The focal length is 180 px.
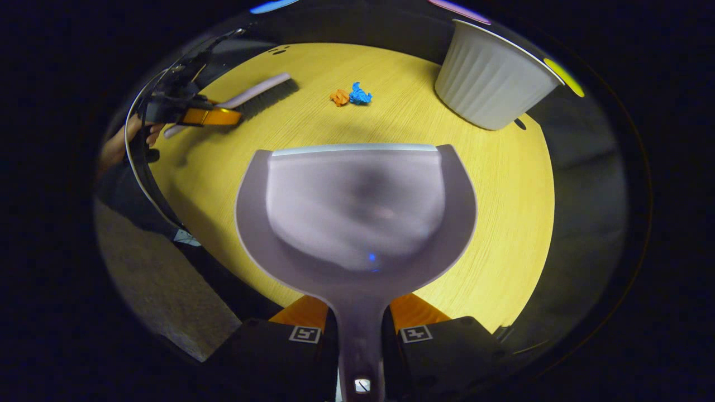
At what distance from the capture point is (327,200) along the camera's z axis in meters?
0.170

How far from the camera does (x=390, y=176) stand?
17.0 cm

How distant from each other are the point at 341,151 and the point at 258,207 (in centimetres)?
10.3

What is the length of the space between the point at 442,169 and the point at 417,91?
0.262 metres

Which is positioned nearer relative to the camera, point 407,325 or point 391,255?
point 407,325

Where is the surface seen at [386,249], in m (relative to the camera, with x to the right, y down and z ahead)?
(0.026, 0.045, 0.156)

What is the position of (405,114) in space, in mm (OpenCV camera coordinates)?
(81, -178, 264)

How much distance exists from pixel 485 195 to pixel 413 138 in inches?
5.93

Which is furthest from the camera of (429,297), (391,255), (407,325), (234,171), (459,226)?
(234,171)

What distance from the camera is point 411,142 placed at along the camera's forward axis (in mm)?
248

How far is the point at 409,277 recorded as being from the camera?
12.5 cm

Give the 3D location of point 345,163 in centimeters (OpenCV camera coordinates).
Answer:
(-1.3, -4.7, 17.3)

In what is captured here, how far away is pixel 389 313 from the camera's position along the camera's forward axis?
0.090 meters

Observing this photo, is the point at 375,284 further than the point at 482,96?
No

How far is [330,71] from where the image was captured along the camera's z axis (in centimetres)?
30.7

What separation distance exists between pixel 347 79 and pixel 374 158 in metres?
0.291

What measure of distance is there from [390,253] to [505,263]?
21.3 centimetres

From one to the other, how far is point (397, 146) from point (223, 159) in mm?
283

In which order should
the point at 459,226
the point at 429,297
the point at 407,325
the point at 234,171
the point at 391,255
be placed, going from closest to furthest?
the point at 407,325
the point at 459,226
the point at 391,255
the point at 429,297
the point at 234,171

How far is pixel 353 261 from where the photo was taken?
0.502ft

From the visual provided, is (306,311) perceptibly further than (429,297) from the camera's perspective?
No

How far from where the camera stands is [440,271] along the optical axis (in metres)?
0.107

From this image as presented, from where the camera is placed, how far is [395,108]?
0.880 ft
